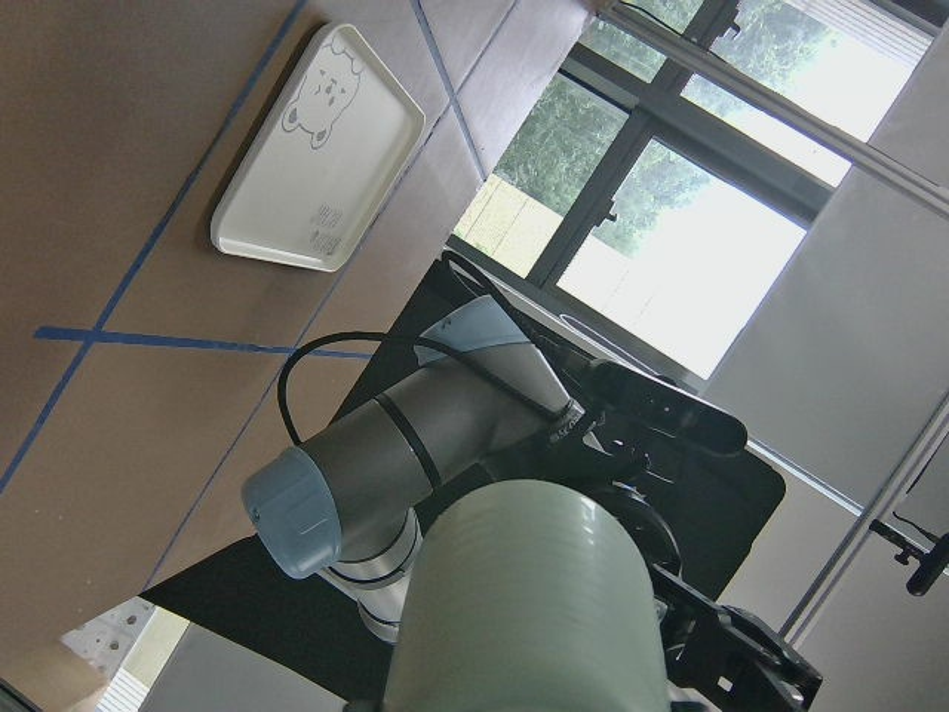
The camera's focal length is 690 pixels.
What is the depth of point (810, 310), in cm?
234.4
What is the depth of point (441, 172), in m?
1.03
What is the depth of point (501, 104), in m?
1.10
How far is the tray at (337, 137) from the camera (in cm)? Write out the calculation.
Actual size: about 22.4 cm
Edges: (267, 260), (381, 60)
Size in pixels = sqrt((381 - 267)^2 + (260 - 60)^2) = 230 px
Depth = focal length * actual size / size in pixels = 690 * 22.4 / 230 = 67.2 cm
